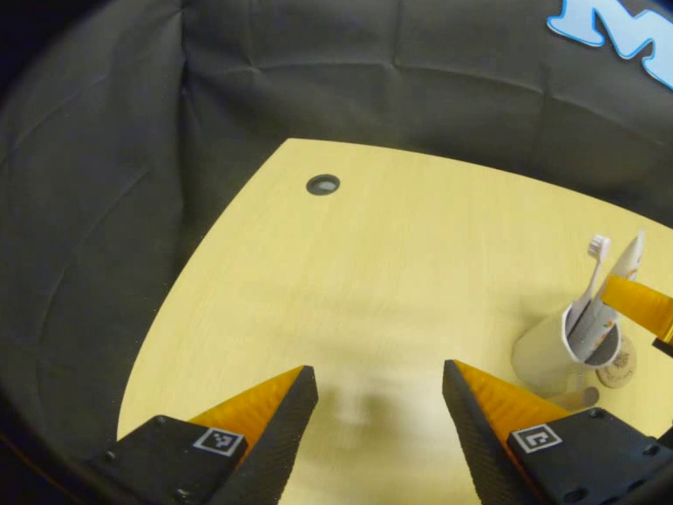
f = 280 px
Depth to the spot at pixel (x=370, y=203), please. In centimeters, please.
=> approx. 40.1 centimeters
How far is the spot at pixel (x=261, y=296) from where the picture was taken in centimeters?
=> approx. 32.5 centimeters
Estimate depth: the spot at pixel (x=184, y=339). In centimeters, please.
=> approx. 29.6 centimeters
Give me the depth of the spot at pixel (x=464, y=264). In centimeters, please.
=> approx. 32.3 centimeters
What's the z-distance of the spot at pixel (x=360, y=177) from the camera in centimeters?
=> approx. 44.1 centimeters
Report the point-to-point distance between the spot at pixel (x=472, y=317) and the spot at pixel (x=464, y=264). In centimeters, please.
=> approx. 8.0 centimeters
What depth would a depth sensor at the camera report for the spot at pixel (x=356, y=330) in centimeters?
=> approx. 28.8 centimeters
